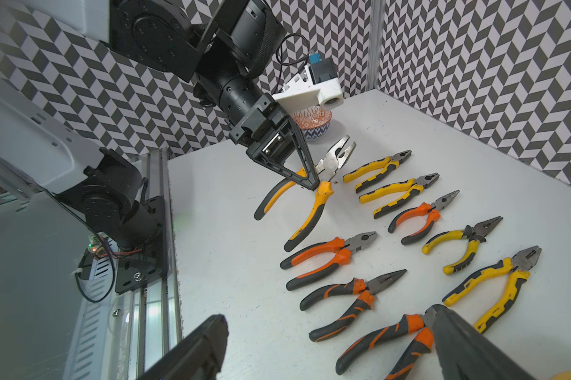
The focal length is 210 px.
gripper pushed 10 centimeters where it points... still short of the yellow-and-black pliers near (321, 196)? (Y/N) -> Y
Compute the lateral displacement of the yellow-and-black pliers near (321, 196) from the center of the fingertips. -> Right 0.6 centimeters
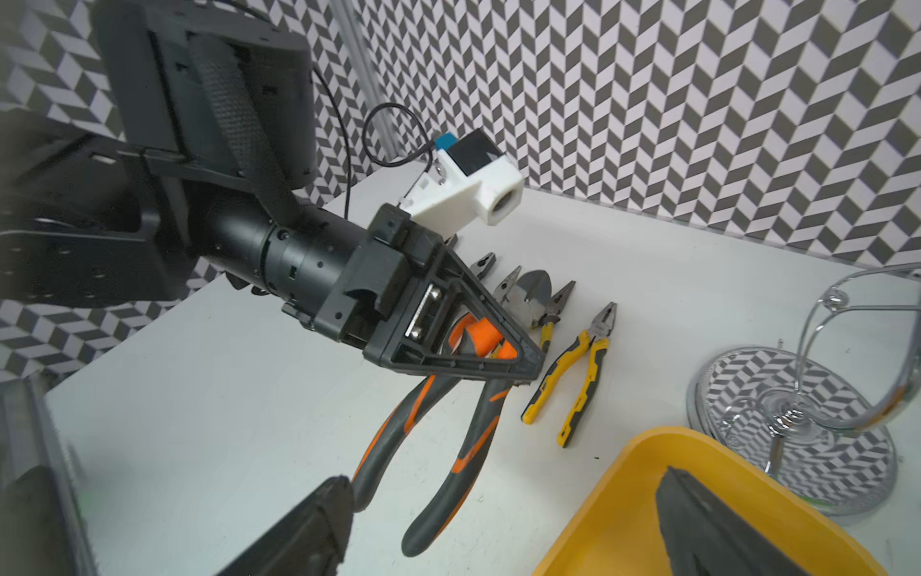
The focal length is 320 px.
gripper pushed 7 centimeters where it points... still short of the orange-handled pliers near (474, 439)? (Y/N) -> N
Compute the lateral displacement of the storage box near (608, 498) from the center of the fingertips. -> Right 9.4 centimeters
